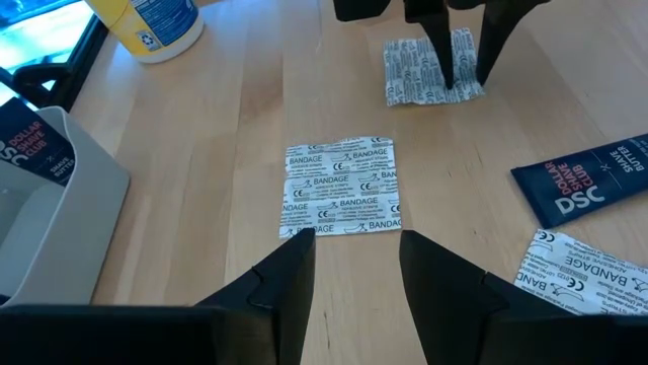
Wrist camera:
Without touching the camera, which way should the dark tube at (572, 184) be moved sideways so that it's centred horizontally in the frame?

left

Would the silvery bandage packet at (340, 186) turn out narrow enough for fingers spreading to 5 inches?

Yes

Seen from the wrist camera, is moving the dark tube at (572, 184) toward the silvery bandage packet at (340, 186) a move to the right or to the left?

left

